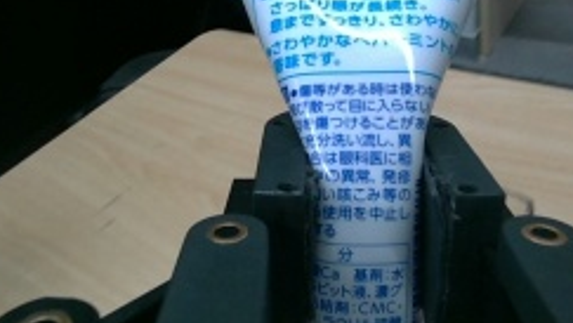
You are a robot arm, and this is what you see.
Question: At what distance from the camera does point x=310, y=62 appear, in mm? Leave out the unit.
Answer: 86

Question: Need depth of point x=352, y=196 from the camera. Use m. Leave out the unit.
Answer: 0.085

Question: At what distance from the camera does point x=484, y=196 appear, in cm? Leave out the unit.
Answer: 7.4

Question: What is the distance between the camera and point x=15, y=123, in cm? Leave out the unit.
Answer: 122.5

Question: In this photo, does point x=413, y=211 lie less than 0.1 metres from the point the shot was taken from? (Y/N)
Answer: Y.

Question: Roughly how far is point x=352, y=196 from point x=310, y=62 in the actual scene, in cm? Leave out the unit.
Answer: 2.4

